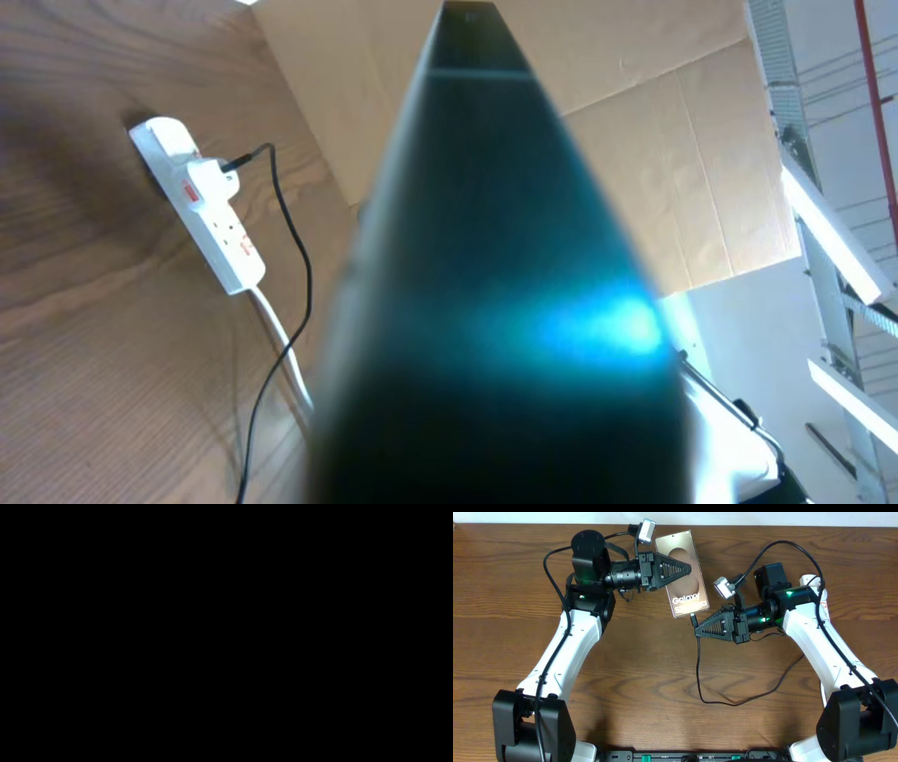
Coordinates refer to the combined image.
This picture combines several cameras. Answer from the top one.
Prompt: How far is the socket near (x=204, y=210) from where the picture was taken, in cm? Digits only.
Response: 49.1

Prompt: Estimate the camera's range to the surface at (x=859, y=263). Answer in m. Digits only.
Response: 2.568

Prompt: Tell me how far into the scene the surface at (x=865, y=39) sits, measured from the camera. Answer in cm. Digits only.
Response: 244.1

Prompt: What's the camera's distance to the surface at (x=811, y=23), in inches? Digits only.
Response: 96.6

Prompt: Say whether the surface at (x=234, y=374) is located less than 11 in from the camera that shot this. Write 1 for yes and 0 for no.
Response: 0

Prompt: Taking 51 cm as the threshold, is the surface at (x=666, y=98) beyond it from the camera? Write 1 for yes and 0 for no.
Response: 1

